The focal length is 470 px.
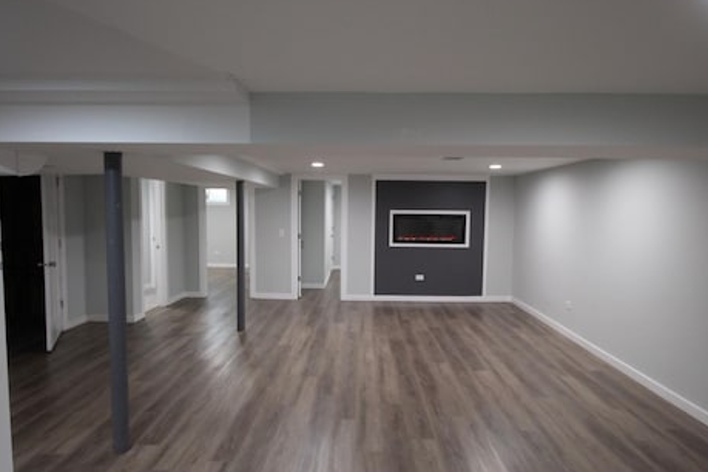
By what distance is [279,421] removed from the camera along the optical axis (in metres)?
3.46

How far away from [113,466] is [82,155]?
199cm

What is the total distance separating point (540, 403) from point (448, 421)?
2.96ft

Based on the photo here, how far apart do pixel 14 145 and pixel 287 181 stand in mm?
5699

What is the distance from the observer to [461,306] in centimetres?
779

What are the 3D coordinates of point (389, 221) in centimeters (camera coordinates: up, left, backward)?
(24, -59, -810)

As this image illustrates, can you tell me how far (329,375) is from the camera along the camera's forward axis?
176 inches

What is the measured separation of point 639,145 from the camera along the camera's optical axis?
2.46 meters

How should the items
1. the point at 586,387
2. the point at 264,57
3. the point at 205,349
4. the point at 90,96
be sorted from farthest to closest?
the point at 205,349
the point at 586,387
the point at 90,96
the point at 264,57

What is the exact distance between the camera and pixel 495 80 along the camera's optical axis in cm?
222

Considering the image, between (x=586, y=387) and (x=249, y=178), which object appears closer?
(x=586, y=387)

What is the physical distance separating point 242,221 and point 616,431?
4480 millimetres

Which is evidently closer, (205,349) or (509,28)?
(509,28)

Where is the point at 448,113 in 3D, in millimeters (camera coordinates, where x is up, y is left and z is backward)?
(612, -470, -2436)

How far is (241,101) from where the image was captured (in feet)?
7.90

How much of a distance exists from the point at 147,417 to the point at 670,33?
149 inches

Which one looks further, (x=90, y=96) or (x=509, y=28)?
(x=90, y=96)

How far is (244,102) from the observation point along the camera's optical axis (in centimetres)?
243

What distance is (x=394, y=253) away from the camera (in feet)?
26.6

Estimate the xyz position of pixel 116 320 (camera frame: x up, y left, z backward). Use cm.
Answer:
(-55, 154, -301)

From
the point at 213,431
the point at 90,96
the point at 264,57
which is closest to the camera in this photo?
the point at 264,57

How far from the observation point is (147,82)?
232 centimetres

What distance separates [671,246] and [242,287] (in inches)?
181
